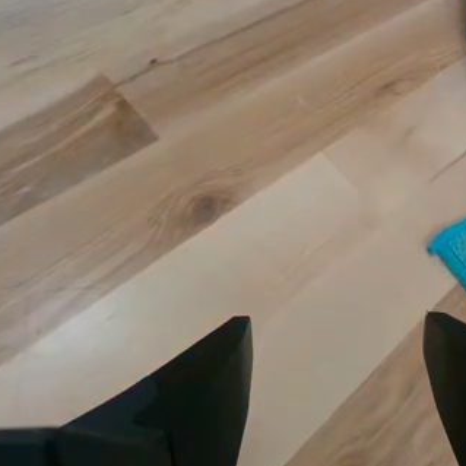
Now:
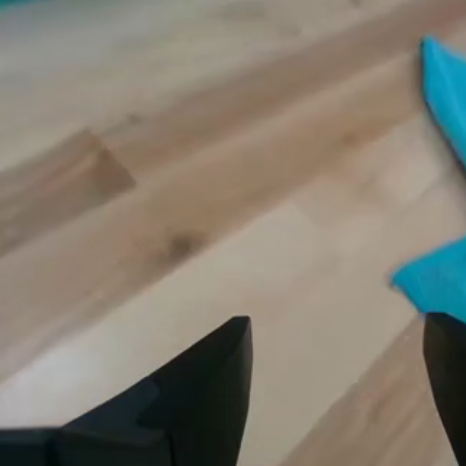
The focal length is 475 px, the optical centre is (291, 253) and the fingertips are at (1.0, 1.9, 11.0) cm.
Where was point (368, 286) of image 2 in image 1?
[405, 252]
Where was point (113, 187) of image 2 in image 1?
[134, 140]
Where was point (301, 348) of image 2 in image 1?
[332, 320]
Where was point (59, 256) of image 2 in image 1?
[78, 214]
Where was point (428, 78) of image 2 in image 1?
out of view
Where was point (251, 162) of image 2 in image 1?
[281, 113]
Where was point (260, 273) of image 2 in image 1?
[291, 237]
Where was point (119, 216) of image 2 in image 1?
[140, 172]
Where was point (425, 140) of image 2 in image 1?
out of view
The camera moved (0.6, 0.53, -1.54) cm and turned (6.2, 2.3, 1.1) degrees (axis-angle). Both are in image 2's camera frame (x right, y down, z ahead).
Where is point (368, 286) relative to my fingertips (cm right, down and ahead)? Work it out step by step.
Same point in image 1: (405, 252)
Lens distortion: small
Corrected for the turn = (405, 252) rotated by (-6.2, -2.3, -1.1) degrees = (386, 301)
Shift in x = 386 - 368 = 18 px
Pixels from centre = 386 - 291 = 95 px
Depth = (focal length * move right - pixels from centre * move ahead) / shift = (475 * 0.6 - 95 * (-1.54)) / 18 = (285 - (-146.3)) / 18 = 431.3 / 18 = 24.0 cm
Right of the camera = (x - centre x) * depth / focal length = (368 - 291) * 24.0 / 475 = 3.9 cm
Down from the camera = (y - centre y) * depth / focal length = (286 - 253) * 24.0 / 475 = 1.7 cm
From the fingertips = (right, down, depth) - fingertips = (3.9, 1.7, 24.0) - (1.0, 1.9, 11.0) = (2.9, -0.2, 13.0) cm
If I closed now, would that point be between the fingertips? no
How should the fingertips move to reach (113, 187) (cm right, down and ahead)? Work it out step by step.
Same point in image 1: (134, 140)
Lens distortion: small
Corrected for the turn = (134, 140) rotated by (-6.2, -2.3, -1.1) degrees = (114, 195)
Shift in y = 195 - 187 = 8 px, too small to triangulate
Depth ~ 21.3 cm
Right of the camera = (x - centre x) * depth / focal length = (113 - 291) * 21.3 / 475 = -8.0 cm
Down from the camera = (y - centre y) * depth / focal length = (187 - 253) * 21.3 / 475 = -3.0 cm
From the fingertips = (right, down, depth) - fingertips = (-8.0, -3.0, 21.3) - (1.0, 1.9, 11.0) = (-9.0, -4.9, 10.3) cm
If I closed now, would that point be between the fingertips? no
